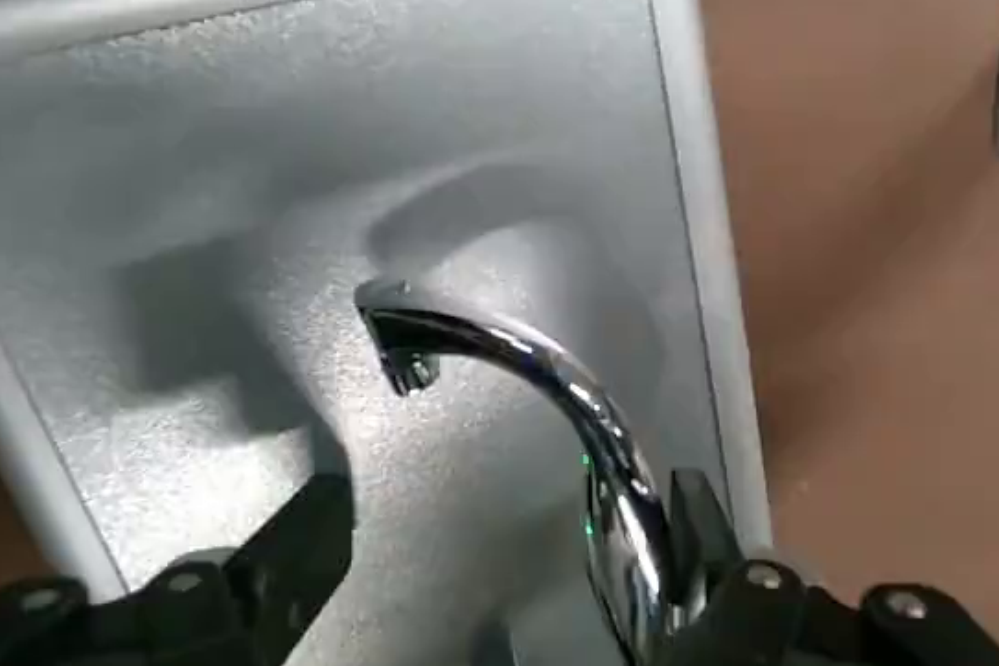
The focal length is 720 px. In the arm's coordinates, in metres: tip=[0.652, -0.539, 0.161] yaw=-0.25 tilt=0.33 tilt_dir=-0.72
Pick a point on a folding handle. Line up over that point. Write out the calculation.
Folding handle: at (562, 389)
Spot straight below the gripper: (503, 481)
Gap right in the picture ≈ 0.008 m
Gap up in the picture ≈ 0.030 m
Picture right, in the arm's axes = (cos(yaw), sin(yaw)) = (cos(-0.25), sin(-0.25)) = (0.969, -0.247)
Picture up, in the arm's axes = (-sin(yaw), cos(yaw)) = (0.247, 0.969)
Move = gap right × picture right + gap up × picture up = 0.008 × (0.969, -0.247) + 0.030 × (0.247, 0.969) = (0.015, 0.027) m
Target = tip + move = (0.652, -0.539) + (0.015, 0.027) = (0.667, -0.512) m
Length of the move = √(0.015² + 0.027²) = 0.031 m
Lined up before moving (within 0.02 m)? 0.031 ≥ 0.02, so no
